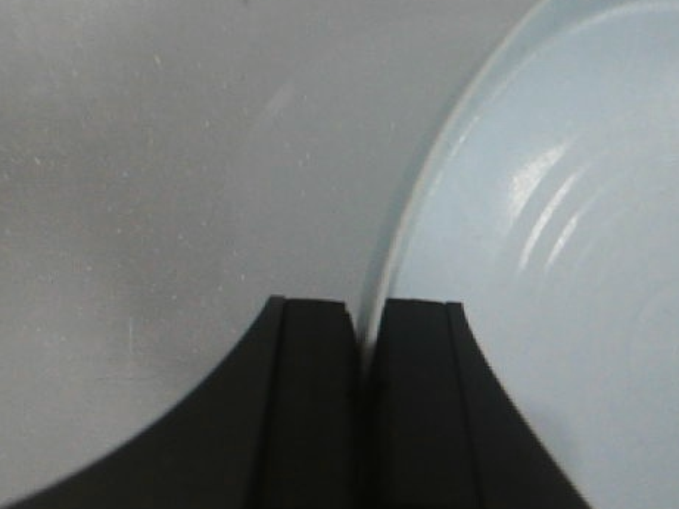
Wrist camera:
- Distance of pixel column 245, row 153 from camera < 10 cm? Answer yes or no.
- No.
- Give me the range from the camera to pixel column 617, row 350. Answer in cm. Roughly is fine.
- Approximately 16 cm.
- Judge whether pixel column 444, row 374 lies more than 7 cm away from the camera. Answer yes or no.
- Yes.
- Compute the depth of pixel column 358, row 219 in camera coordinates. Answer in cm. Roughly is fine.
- Approximately 19 cm.
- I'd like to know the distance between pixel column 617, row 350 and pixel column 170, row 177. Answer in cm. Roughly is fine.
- Approximately 11 cm.
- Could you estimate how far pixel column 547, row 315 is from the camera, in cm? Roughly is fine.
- Approximately 15 cm.
